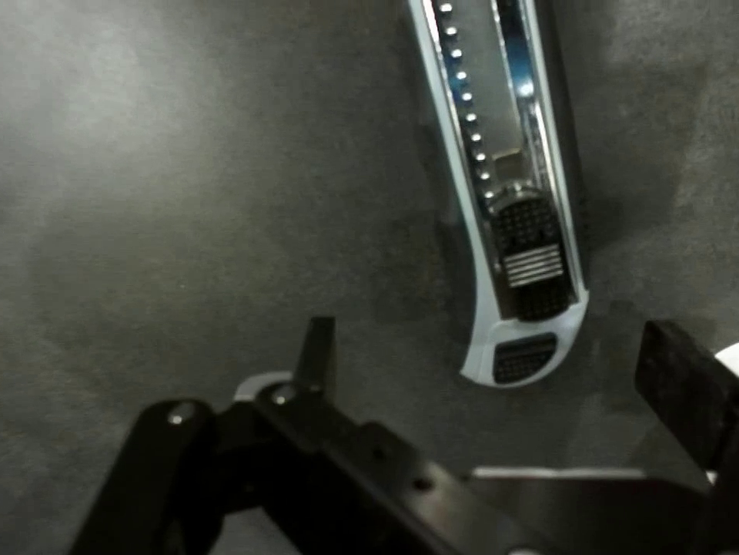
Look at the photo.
Comparing how far the surface at (319,273) and the ridged black slider at pixel (531,255) are from the camera, the nearer is the ridged black slider at pixel (531,255).
Comparing the surface at (730,277) and the surface at (1,405), the more distant object is the surface at (1,405).
Measured point to point, the ridged black slider at pixel (531,255) and the surface at (730,277) are 6.9 cm apart.
